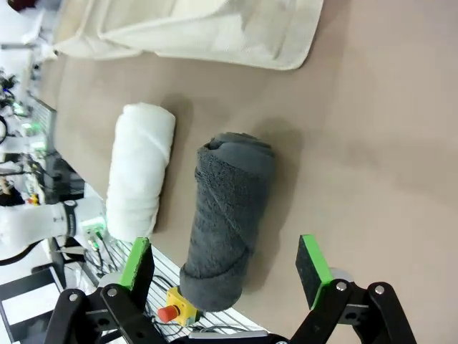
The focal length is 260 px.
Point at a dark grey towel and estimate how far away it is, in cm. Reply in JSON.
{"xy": [236, 166], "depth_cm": 23.3}
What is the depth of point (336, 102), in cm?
23.6
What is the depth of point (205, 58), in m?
0.33
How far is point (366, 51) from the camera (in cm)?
21.0
